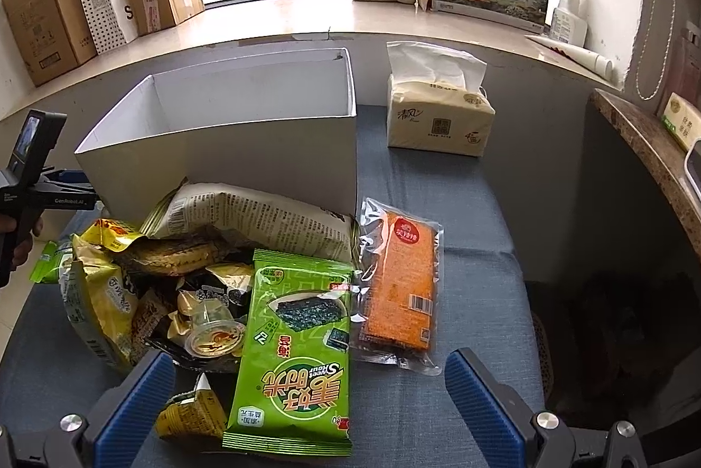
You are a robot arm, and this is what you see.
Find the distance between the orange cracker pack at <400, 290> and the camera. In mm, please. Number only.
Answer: 252
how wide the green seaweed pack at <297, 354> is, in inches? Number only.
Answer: 2.8
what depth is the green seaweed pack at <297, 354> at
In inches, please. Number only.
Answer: 8.2
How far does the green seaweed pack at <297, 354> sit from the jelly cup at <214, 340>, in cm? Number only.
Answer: 6.0
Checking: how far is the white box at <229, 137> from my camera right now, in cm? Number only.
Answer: 25.5
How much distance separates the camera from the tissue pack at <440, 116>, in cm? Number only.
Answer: 34.6
